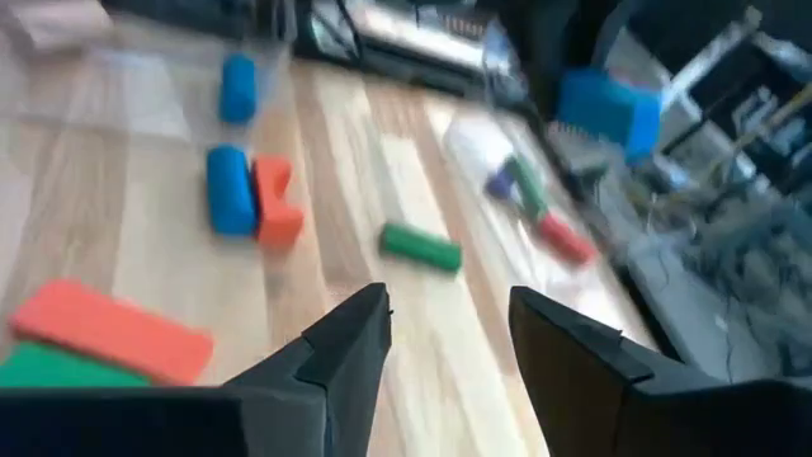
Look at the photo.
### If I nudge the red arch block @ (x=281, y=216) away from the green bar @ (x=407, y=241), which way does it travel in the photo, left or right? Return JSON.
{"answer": "left"}

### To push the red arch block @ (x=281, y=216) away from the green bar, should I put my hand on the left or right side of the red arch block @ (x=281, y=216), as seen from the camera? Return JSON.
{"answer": "right"}

